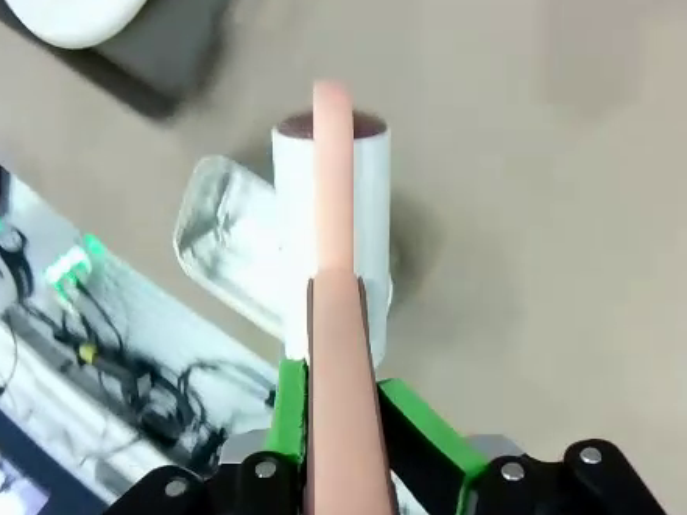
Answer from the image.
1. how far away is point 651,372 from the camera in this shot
approx. 43 cm
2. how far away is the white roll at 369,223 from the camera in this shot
approx. 19 cm
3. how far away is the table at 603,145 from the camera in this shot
approx. 36 cm
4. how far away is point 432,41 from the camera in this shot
approx. 37 cm
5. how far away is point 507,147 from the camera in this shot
approx. 38 cm
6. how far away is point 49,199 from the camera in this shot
approx. 61 cm
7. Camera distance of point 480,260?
approx. 44 cm
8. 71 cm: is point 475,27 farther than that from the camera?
no
